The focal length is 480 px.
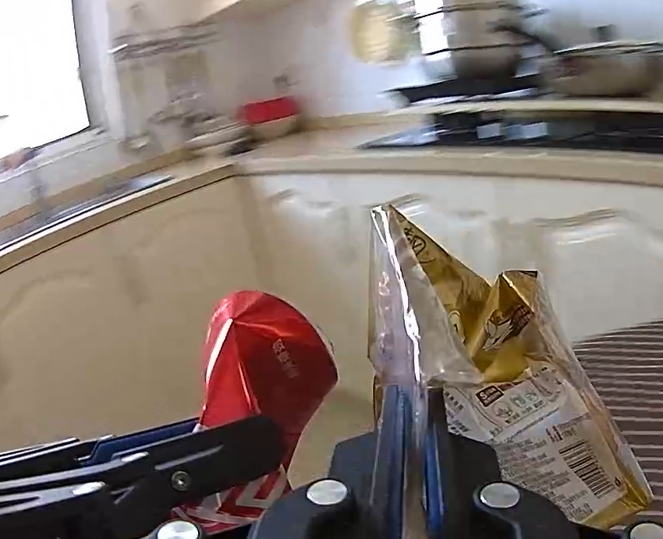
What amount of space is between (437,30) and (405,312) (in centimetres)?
107.8

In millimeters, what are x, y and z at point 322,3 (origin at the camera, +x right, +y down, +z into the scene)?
(-69, -1015, 1650)

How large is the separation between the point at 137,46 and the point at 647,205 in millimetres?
1747

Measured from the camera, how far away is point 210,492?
11.5 cm

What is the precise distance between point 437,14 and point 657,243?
71.8 centimetres

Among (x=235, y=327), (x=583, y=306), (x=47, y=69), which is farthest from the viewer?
(x=47, y=69)

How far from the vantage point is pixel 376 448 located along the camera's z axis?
97mm

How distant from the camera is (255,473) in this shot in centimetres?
12.9

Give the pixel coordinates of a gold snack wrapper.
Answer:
(489,362)

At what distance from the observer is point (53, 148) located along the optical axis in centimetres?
149.6

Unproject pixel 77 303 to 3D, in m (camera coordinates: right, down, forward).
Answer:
(-0.639, 0.078, 1.082)

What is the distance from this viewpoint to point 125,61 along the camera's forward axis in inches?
62.33

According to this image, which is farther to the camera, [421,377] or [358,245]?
[358,245]

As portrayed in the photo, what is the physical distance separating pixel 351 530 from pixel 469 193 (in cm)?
86.4

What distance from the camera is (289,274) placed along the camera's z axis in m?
1.405

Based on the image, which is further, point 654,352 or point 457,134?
point 457,134

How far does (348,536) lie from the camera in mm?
73

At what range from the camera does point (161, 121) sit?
173.5cm
